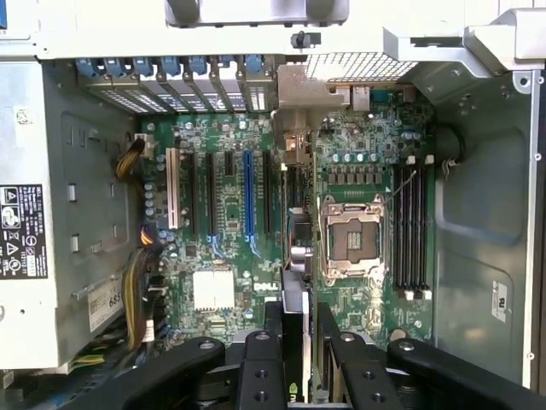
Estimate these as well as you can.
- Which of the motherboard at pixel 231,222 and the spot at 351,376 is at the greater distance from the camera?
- The motherboard at pixel 231,222.
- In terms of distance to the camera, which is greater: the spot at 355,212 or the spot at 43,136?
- The spot at 355,212.
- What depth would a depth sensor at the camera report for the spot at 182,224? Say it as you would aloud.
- Three hundred seventy-one millimetres.
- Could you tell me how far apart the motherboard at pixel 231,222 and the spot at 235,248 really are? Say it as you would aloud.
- Twenty-nine millimetres.
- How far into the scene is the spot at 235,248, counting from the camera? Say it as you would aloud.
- Three hundred seventy-five millimetres.
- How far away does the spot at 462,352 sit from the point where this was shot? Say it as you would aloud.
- Three hundred twenty-six millimetres.
